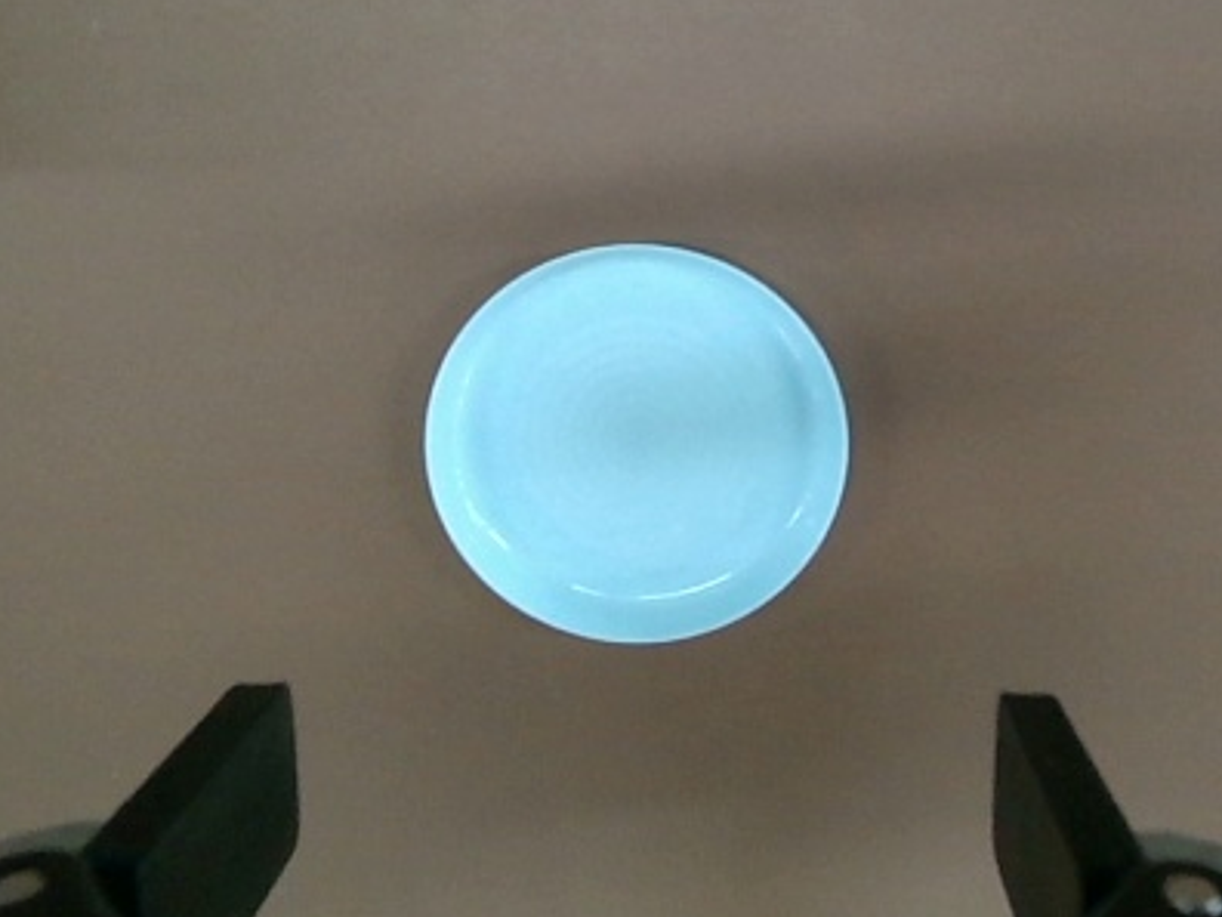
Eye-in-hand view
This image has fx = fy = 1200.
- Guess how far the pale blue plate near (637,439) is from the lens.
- 54.1 centimeters
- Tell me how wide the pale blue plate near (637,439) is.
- 19.0 centimeters
